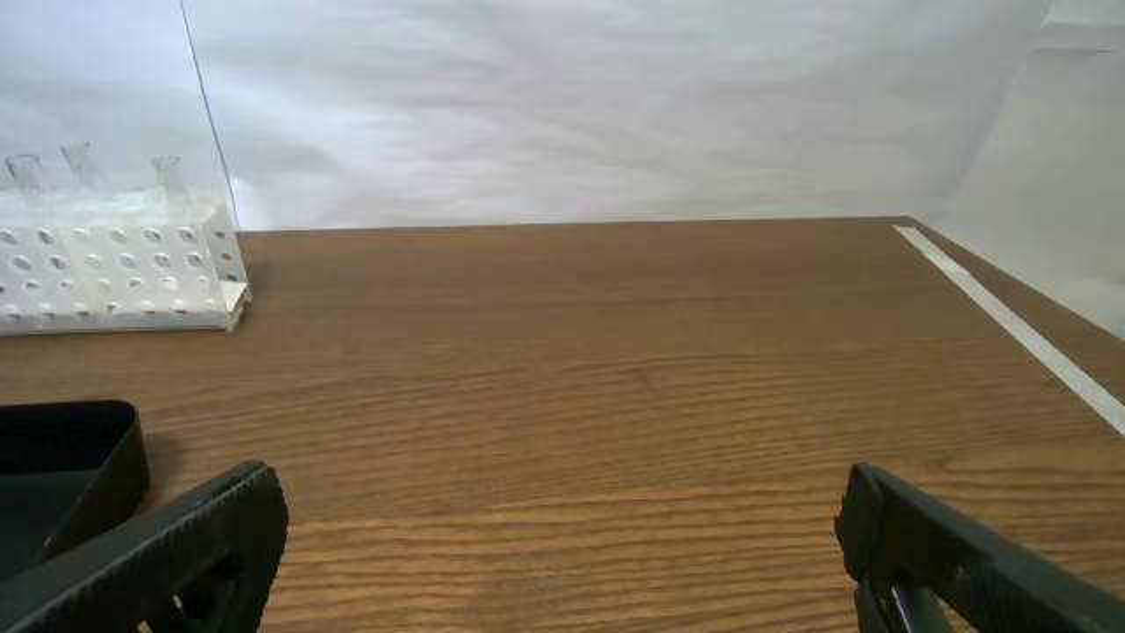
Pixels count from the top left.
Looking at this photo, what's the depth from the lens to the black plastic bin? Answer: 30.8 centimetres
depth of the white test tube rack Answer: 39.5 centimetres
